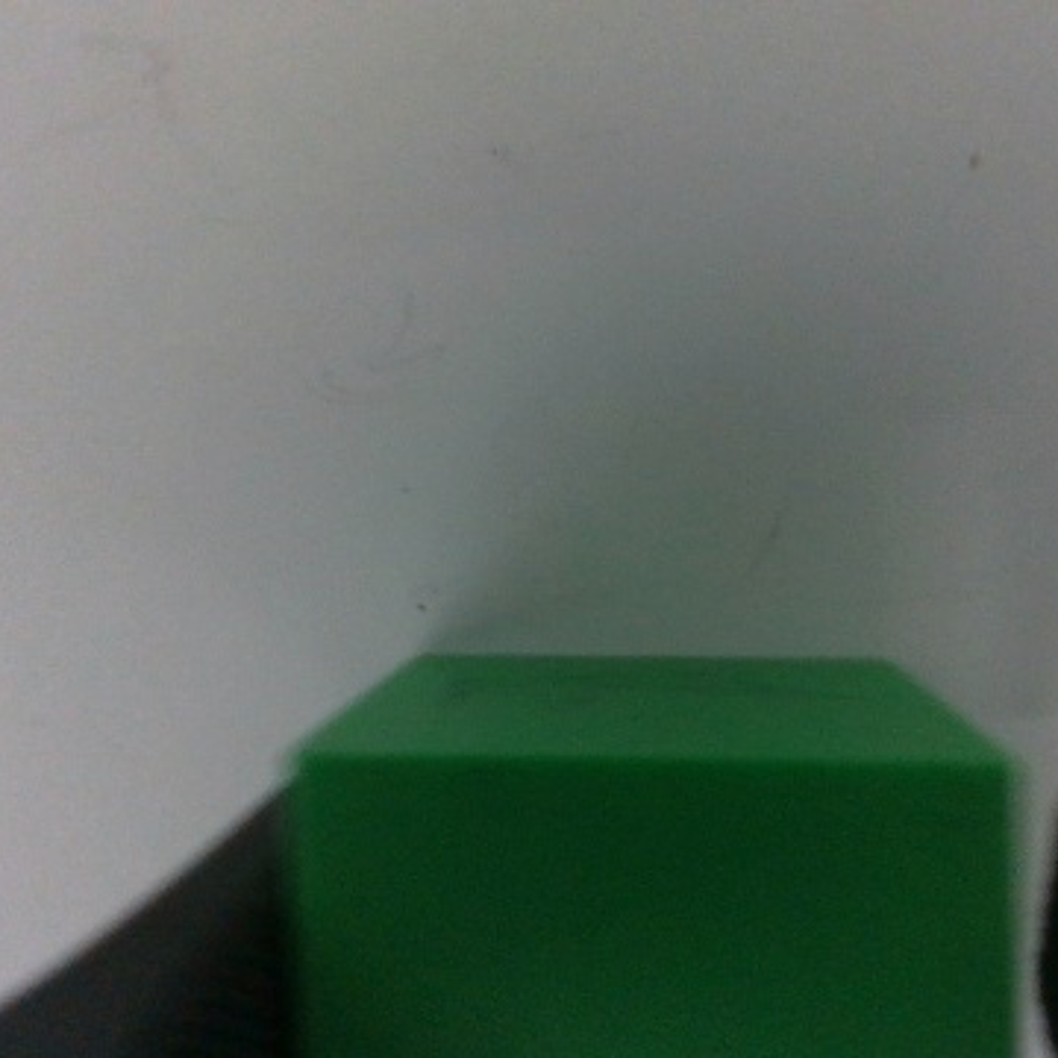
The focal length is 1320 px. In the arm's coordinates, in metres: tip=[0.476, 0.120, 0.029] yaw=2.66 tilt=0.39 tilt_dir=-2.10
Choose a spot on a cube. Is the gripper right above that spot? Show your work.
Cube: pixel (653, 853)
Where the gripper would land: (691, 894)
Offset right in the image ≈ -0.004 m
Offset up in the image ≈ 0.010 m
Image right, in the arm's axes = (cos(yaw), sin(yaw)) = (cos(2.66), sin(2.66)) = (-0.886, 0.463)
Image up, in the arm's axes = (-sin(yaw), cos(yaw)) = (-0.463, -0.886)
Move = offset right * image right + offset up * image up = -0.004 * (-0.886, 0.463) + 0.010 * (-0.463, -0.886) = (-0.001, -0.011) m
Target = tip + move = (0.476, 0.120) + (-0.001, -0.011) = (0.475, 0.109) m
Distance to move = sqrt((-0.001)^2 + (-0.011)^2) = 0.011 m
Lined up (within 0.02 m)? 0.011 < 0.02, so yes
